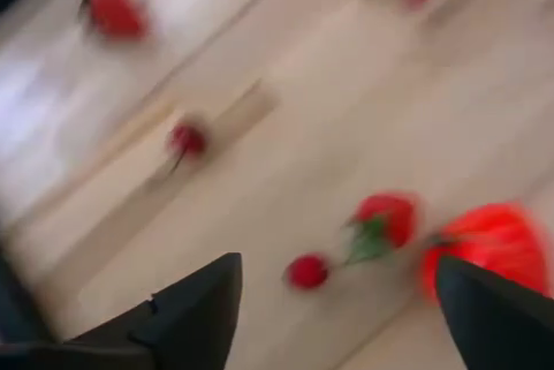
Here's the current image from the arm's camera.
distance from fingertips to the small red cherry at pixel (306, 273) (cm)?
10.5 centimetres
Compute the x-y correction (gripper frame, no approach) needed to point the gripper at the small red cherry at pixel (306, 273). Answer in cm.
left by 1.0 centimetres / down by 5.4 centimetres
